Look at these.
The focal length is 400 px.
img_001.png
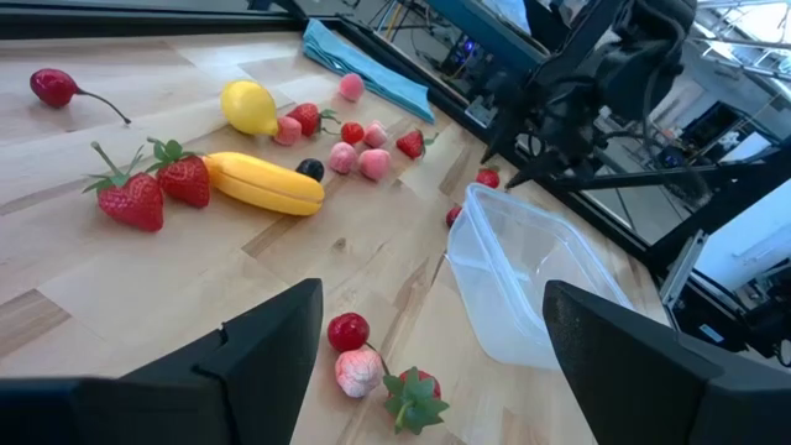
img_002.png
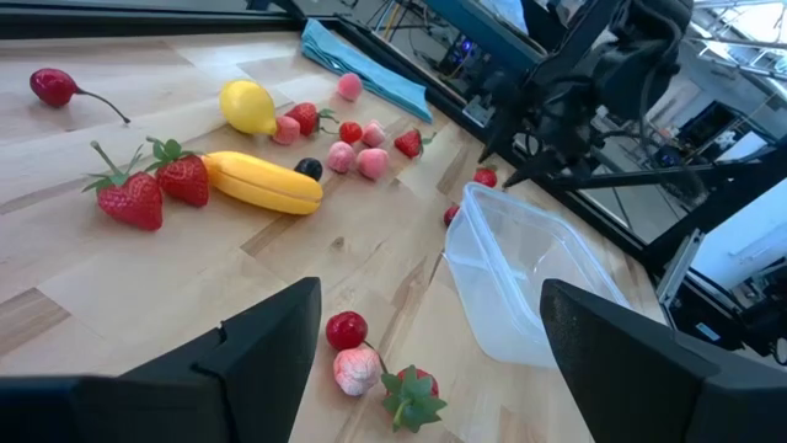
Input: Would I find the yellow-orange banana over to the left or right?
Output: left
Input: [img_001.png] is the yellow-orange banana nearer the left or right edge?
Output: left
